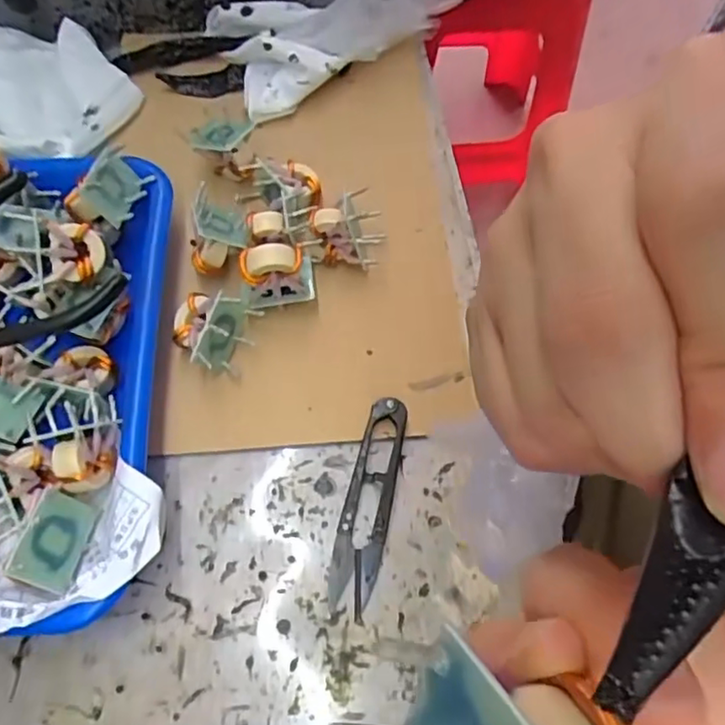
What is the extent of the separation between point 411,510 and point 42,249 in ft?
0.710

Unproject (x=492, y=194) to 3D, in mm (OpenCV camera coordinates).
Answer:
(229, -296, 1096)

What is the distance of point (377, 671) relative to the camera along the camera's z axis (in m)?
0.276

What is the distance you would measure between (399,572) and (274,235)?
184 mm

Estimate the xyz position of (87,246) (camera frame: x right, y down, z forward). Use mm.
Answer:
(-134, -56, 302)

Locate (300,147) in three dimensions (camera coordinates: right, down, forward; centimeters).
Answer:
(-4.1, -14.3, 41.2)

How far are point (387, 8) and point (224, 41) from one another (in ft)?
0.362

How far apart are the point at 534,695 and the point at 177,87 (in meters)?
0.416

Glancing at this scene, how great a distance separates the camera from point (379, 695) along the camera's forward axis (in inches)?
10.70

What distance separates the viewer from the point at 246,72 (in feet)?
1.308

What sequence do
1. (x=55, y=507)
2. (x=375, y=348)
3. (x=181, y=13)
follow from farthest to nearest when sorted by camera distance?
(x=181, y=13) > (x=375, y=348) > (x=55, y=507)

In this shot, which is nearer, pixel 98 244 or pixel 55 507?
pixel 55 507

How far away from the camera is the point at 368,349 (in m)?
0.339

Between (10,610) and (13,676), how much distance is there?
1.95 inches

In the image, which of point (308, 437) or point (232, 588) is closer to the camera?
point (232, 588)

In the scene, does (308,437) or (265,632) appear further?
(308,437)

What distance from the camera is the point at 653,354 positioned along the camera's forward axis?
8.6cm

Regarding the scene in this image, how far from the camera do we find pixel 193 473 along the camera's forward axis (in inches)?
12.32

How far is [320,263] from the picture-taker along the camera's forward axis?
1.172 feet

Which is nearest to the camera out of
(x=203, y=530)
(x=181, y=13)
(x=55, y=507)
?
(x=55, y=507)

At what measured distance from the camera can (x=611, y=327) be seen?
0.283 ft

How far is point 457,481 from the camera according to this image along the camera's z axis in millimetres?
313

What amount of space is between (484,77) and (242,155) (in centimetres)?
97.9
